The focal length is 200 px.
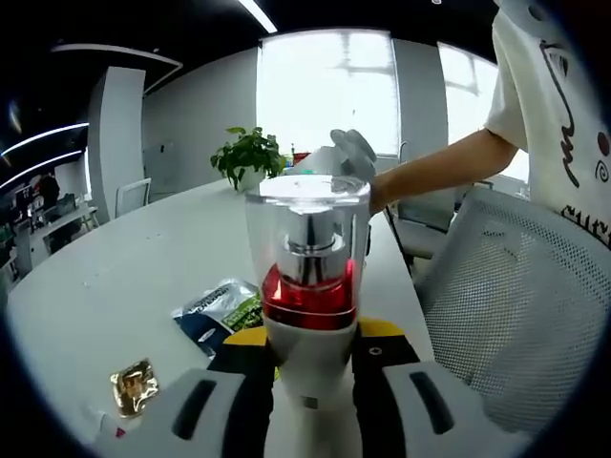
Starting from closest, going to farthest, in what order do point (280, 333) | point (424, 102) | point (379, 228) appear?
point (280, 333) < point (379, 228) < point (424, 102)

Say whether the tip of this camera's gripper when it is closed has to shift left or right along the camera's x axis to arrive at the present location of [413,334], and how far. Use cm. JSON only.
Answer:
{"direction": "right", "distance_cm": 11.5}

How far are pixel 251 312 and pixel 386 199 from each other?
22.1 centimetres

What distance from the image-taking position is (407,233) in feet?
4.256

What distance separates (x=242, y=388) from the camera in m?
0.047

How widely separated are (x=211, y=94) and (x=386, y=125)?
2.418 m

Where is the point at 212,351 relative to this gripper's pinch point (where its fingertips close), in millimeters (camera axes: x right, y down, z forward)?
(-96, 75, 34)

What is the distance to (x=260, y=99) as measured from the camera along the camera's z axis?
7.133 feet

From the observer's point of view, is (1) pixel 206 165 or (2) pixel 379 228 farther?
(1) pixel 206 165

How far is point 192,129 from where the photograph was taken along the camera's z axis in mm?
2354

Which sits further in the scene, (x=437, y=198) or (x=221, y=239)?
(x=437, y=198)

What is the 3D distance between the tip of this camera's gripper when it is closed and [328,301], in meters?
0.066

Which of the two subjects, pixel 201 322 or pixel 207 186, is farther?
pixel 207 186

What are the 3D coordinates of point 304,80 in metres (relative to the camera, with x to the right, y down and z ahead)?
(-0.070, -1.831, 2.011)

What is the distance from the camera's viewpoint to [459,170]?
0.673ft

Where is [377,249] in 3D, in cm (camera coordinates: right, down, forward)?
(12.7, 4.0, 36.2)

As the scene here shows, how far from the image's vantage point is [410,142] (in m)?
1.977

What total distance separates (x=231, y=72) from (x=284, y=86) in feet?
2.806

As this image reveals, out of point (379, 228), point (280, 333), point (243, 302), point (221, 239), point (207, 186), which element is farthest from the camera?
point (207, 186)

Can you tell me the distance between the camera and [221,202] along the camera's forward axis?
0.749 metres

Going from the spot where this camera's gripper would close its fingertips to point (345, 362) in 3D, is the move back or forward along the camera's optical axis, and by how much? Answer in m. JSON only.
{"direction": "back", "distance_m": 0.044}

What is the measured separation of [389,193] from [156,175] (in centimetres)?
377.3

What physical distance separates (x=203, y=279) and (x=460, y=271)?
1.179 ft

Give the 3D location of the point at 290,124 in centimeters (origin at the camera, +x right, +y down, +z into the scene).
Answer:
(-23.6, -128.1, 225.2)

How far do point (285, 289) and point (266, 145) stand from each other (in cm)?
98.1

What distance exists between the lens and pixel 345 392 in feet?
0.408

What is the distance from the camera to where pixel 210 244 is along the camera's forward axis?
1.290 ft
